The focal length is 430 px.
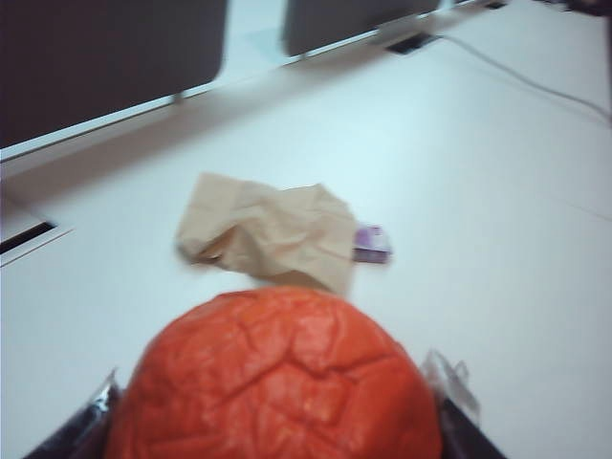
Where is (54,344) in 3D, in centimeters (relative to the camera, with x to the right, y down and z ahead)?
(-20.0, 8.8, 33.7)

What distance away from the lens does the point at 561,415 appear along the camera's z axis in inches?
14.59

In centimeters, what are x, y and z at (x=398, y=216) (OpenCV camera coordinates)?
(11.0, -1.8, 56.5)

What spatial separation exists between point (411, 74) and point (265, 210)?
2.463ft

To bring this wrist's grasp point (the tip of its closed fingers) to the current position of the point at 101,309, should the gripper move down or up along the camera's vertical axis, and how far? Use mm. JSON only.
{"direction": "down", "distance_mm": 29}

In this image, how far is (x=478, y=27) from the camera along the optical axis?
1534mm

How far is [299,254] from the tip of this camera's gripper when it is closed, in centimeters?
32.9

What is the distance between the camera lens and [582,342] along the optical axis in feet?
1.457

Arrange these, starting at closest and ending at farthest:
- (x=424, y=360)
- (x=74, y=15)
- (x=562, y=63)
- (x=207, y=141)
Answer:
(x=424, y=360), (x=74, y=15), (x=207, y=141), (x=562, y=63)

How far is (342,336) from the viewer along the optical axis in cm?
8.7

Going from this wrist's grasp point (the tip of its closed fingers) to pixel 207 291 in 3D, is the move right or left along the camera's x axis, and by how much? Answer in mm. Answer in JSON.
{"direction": "left", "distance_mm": 91}

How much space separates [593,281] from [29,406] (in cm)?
58.7

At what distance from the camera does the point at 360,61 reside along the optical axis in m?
1.074

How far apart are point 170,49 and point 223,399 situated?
2.122 ft

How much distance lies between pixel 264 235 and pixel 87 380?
204 mm

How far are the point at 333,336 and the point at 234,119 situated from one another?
2.160 ft

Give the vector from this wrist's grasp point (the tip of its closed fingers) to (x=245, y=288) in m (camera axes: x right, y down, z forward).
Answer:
(-0.057, 0.018, 0.323)

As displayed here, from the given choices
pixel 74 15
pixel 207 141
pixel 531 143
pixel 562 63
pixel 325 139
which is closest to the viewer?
pixel 74 15

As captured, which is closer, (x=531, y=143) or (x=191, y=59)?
(x=191, y=59)

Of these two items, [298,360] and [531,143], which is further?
[531,143]

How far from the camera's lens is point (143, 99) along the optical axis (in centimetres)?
63.2

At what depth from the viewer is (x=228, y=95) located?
77.2 centimetres

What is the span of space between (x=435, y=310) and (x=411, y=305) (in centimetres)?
2.5

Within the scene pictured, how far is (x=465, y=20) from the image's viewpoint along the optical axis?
1583mm

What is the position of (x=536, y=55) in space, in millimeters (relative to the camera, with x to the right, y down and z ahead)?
(695, -545, 1361)

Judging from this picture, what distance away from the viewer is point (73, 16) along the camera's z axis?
47.3cm
